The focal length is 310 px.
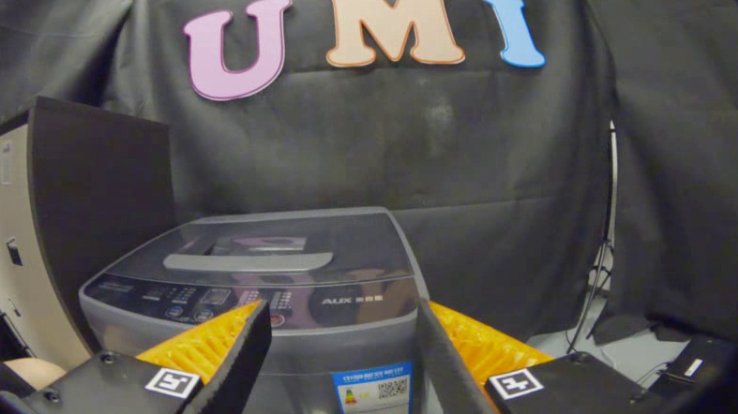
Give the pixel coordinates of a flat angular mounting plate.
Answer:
[107,404]

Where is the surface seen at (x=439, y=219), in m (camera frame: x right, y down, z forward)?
(0.163, 0.035, 0.701)

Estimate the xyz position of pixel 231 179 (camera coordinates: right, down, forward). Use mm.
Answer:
(-330, -72, 683)

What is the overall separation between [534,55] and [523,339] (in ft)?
3.177

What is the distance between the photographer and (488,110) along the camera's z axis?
0.664m

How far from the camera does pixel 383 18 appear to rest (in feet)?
1.917

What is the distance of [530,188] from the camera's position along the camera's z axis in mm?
702

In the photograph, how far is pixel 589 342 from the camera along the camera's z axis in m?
0.802

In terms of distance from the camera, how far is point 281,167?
67.2 centimetres

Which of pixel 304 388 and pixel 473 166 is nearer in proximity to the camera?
pixel 304 388

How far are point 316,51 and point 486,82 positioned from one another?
0.413 meters

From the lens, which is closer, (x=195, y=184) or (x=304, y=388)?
(x=304, y=388)

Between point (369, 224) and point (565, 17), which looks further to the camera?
point (565, 17)

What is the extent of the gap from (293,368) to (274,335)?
0.116 ft

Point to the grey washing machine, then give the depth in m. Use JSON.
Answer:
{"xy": [299, 324], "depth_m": 0.198}

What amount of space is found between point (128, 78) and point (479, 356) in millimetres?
990

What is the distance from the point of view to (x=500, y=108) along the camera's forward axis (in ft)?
2.180

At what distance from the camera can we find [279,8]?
22.34 inches

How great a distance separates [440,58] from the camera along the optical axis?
626mm

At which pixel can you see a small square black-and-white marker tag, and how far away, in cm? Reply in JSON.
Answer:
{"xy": [173, 382], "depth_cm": 5.9}

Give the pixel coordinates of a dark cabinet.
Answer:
(65, 212)
